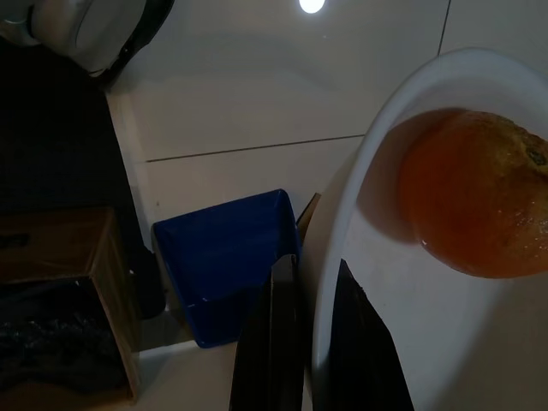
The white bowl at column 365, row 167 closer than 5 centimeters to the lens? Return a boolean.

False

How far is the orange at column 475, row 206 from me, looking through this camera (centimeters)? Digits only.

10.8

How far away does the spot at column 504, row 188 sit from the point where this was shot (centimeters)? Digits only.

10.4

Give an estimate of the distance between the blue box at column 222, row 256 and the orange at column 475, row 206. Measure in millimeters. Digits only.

749

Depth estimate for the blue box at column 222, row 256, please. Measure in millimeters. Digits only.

822

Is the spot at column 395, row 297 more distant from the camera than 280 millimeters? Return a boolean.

False

